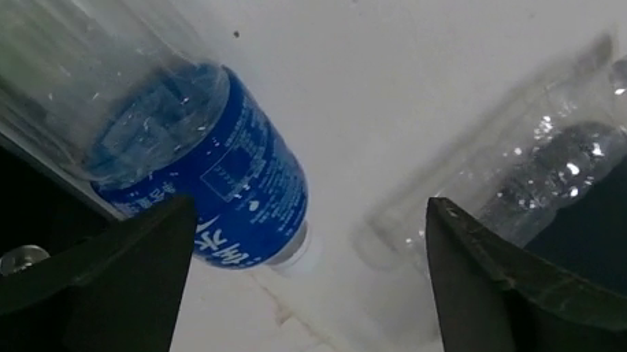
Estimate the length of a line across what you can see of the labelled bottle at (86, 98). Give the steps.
Real size ≈ 8.2 cm
Edge pixels: (33, 154), (173, 10)
Size in pixels = √((173 − 33)² + (154 − 10)²) = 201 px
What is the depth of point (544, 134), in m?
0.349
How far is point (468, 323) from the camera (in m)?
0.102
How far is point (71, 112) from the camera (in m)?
0.212
